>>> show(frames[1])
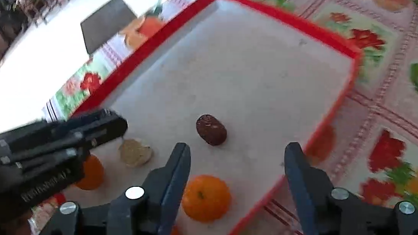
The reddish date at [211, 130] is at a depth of 188 mm.
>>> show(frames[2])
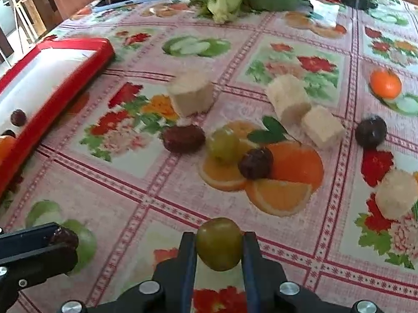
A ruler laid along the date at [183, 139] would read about 32 mm.
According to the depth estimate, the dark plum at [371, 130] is 165 mm from the camera.
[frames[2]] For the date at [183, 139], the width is 22 mm.
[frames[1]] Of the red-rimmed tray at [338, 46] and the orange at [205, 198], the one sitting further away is the red-rimmed tray.
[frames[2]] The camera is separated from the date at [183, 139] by 182 mm.
